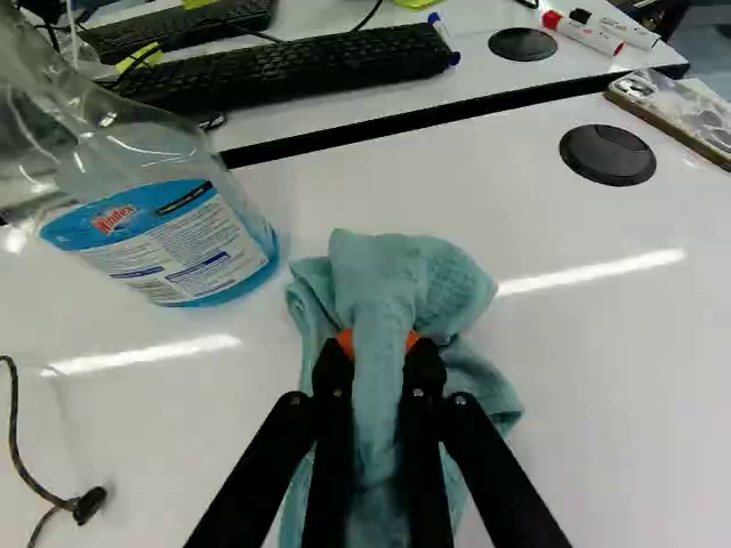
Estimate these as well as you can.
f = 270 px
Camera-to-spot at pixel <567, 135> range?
289 mm.
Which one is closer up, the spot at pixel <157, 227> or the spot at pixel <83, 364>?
The spot at pixel <157, 227>.
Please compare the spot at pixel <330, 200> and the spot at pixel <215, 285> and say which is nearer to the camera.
The spot at pixel <215, 285>.
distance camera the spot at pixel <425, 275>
158 mm.
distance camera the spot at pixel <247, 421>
189 mm.
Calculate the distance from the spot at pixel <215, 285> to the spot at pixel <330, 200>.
135 mm.
